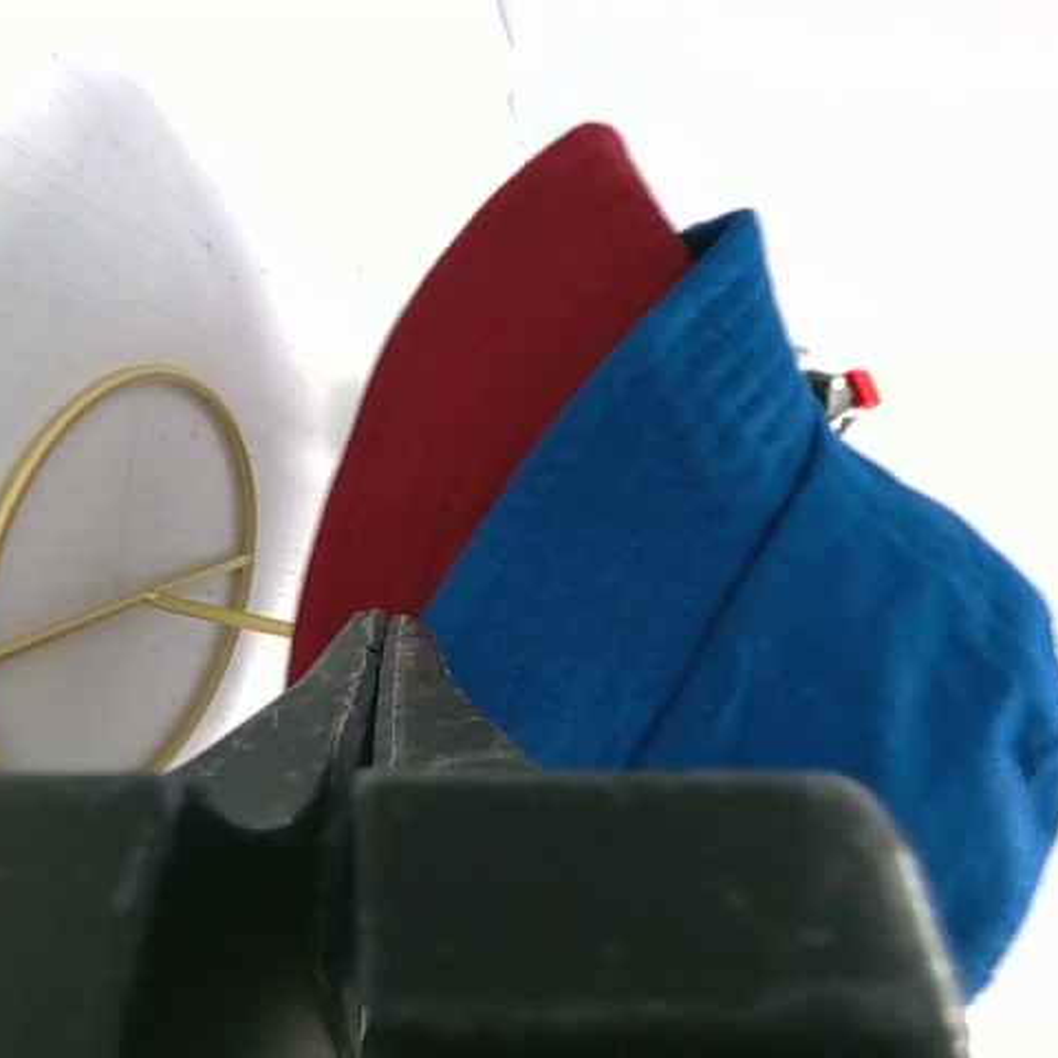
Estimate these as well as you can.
Should the blue hat near x=724, y=594 be moved right or left so that it lands in the horizontal middle of the photo? Answer: Left
Would the dark red hat near x=571, y=252 be narrow enough for fingers opened to 3 inches? Reply YES or NO. Answer: YES
What camera-frame translation would place the dark red hat near x=571, y=252 exactly where the blue hat near x=724, y=594 is (left/right, up/down, forward/back)? Answer: 1.2 inches right, 2.9 inches down and 0.2 inches back
